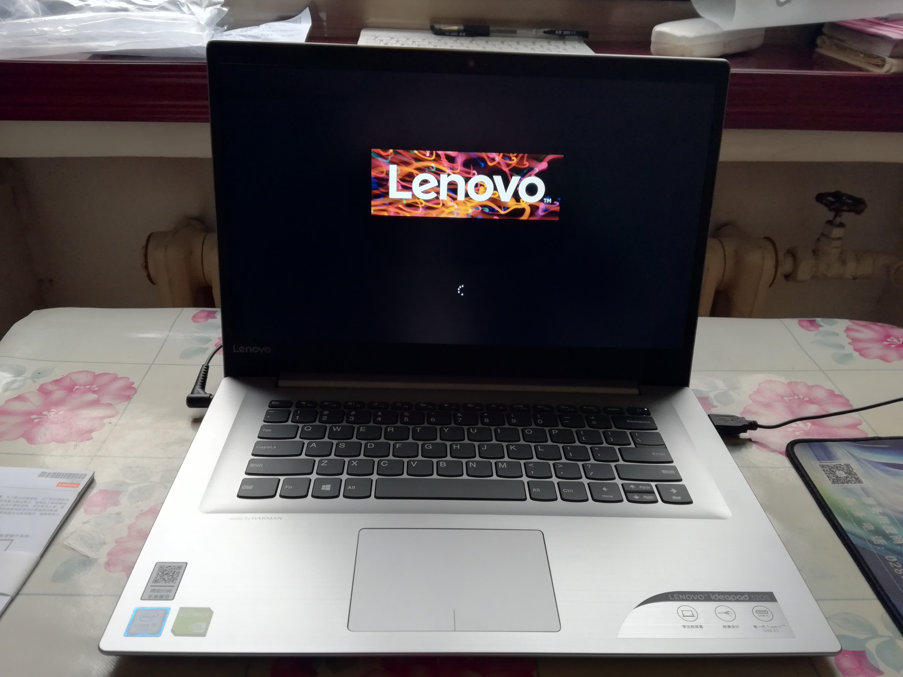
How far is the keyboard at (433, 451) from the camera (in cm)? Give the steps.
Edges: (252, 448), (669, 454)
Actual span ≈ 27.8 cm
Span in the image = √((669 - 252)² + (454 - 448)²) = 417 px
Focal length ≈ 700 px
Distance = focal length × actual span / span in the image = 700 × 27.8 / 417 = 46.7 cm
